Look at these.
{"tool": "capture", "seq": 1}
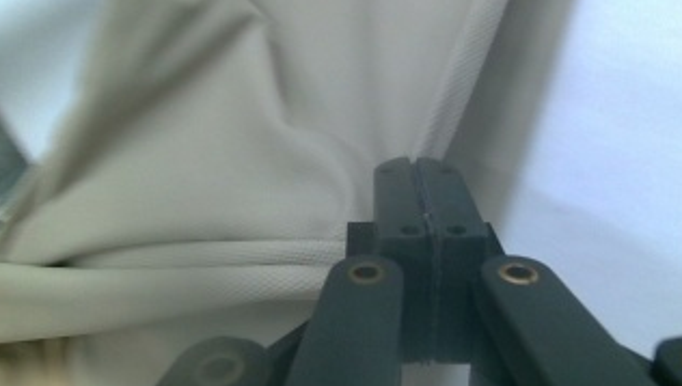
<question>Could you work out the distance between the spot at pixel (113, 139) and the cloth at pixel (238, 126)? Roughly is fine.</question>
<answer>6cm.</answer>
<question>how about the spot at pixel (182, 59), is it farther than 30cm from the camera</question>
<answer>Nope.</answer>
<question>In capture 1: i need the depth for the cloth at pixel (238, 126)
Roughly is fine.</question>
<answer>19cm.</answer>
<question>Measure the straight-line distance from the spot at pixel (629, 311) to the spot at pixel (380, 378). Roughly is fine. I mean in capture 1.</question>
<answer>9cm.</answer>
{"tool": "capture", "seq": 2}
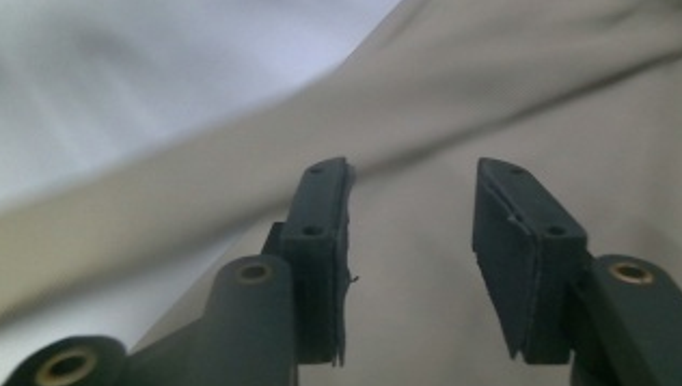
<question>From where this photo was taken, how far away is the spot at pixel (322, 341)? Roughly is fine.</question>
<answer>7cm.</answer>
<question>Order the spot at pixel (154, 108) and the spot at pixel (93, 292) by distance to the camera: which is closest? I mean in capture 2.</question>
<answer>The spot at pixel (93, 292).</answer>
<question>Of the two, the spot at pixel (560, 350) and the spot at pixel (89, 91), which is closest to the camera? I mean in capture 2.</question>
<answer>The spot at pixel (560, 350).</answer>
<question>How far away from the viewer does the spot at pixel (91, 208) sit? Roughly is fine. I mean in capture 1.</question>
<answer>19cm.</answer>
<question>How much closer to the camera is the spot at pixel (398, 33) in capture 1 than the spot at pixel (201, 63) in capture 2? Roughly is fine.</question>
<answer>4cm.</answer>
